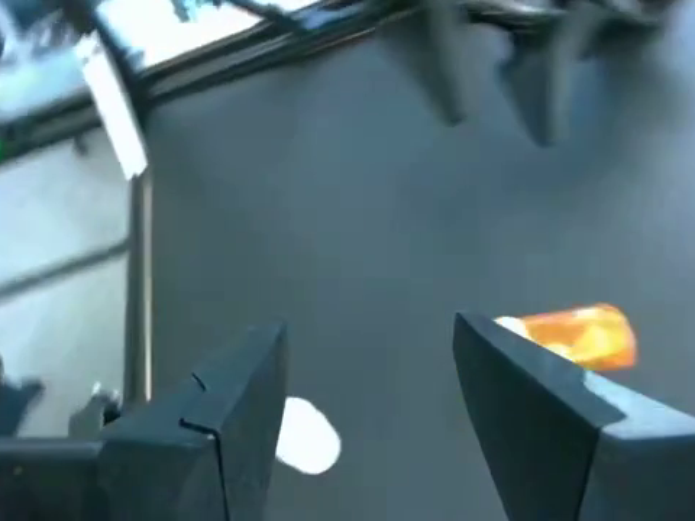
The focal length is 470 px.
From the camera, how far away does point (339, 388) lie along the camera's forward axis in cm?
33.4

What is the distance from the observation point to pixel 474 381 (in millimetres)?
95

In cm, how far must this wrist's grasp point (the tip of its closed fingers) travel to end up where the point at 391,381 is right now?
23.0

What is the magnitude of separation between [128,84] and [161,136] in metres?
0.077

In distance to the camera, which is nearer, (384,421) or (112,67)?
(384,421)

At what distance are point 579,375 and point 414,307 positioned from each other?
0.931 ft

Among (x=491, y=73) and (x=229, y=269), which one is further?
(x=491, y=73)

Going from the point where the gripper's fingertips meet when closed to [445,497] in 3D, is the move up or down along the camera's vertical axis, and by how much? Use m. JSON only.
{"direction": "down", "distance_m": 0.124}

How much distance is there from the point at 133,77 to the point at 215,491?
606 mm

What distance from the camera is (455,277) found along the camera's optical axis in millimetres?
364

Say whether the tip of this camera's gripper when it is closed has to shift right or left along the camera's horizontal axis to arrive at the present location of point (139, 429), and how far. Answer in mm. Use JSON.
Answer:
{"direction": "left", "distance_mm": 35}

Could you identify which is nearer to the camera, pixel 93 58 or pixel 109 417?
pixel 109 417

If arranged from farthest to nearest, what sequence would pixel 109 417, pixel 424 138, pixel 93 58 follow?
1. pixel 93 58
2. pixel 424 138
3. pixel 109 417

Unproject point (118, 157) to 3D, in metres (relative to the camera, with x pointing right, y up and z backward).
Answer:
(-0.259, 0.117, -0.524)

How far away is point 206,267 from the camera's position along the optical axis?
0.423 m

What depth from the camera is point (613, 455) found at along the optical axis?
0.056 meters

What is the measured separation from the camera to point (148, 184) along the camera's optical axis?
1.651 ft

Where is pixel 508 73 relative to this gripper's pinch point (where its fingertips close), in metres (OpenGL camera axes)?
(0.084, 0.126, -0.163)

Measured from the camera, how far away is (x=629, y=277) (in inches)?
13.13

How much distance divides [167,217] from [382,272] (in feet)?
0.765

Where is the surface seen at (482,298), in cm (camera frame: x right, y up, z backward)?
(9.9, -2.8, -34.9)

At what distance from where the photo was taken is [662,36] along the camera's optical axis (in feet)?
1.503

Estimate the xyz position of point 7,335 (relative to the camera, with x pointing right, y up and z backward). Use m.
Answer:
(-1.087, -0.239, -1.476)

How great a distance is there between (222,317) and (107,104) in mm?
297

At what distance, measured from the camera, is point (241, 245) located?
42.7 cm

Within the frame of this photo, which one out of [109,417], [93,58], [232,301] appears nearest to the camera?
[109,417]

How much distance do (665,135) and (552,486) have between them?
424 mm
